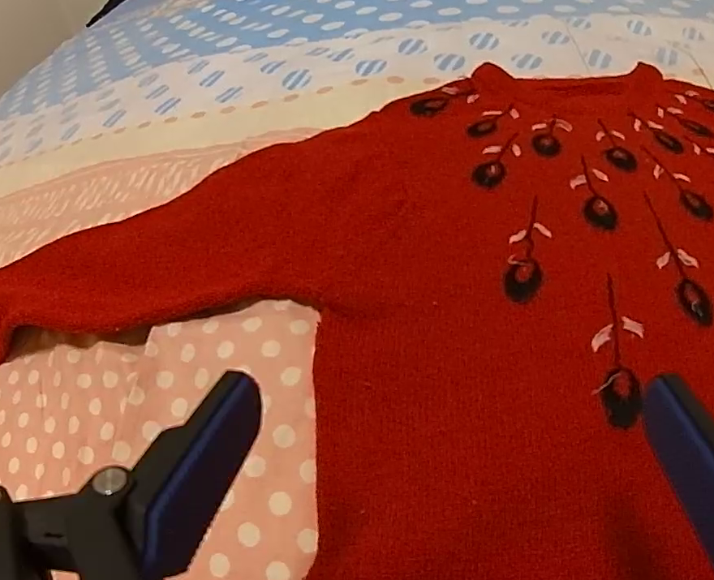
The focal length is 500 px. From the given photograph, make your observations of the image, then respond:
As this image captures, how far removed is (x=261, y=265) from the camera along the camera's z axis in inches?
10.95

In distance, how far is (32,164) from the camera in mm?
489

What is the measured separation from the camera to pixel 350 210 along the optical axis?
0.299 metres

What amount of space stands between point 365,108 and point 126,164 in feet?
0.744

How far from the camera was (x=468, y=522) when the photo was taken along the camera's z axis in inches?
6.53

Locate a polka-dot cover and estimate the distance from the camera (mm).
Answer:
(57, 457), 231 mm

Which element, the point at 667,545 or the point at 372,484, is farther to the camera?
the point at 372,484

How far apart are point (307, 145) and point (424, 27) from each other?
25.5 cm

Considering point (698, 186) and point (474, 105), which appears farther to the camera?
point (474, 105)

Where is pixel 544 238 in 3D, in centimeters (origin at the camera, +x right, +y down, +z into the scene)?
(9.9, -2.6, 25.1)

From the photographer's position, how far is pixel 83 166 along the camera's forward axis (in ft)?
1.449

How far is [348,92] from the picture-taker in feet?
1.365

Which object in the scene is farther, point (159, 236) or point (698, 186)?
point (159, 236)

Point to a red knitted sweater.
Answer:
(462, 270)

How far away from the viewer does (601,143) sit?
0.301m

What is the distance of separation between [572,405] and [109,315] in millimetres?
252

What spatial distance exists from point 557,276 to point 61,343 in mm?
297

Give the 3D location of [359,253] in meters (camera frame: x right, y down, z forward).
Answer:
(0.001, -0.020, 0.270)

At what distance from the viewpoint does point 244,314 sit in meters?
0.260
